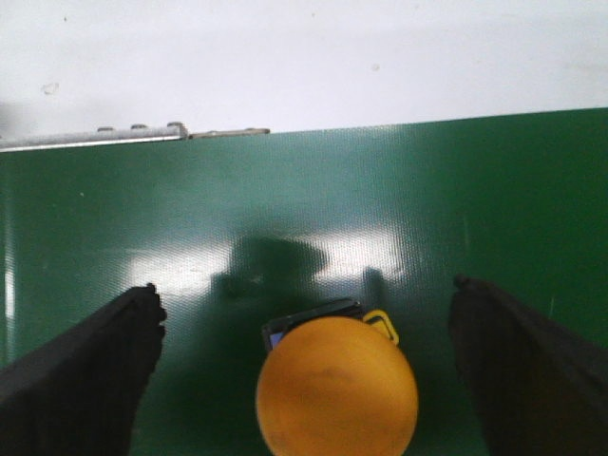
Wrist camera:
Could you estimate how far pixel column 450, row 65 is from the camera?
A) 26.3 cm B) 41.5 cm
A)
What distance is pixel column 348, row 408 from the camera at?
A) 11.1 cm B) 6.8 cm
A)
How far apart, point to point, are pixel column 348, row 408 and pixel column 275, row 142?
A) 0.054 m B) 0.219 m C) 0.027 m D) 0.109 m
D)
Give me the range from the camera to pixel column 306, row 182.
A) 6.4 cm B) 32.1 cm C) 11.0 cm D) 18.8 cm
D)
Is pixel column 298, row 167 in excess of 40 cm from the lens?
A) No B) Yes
A)
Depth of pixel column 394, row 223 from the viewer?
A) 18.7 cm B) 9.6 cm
A)
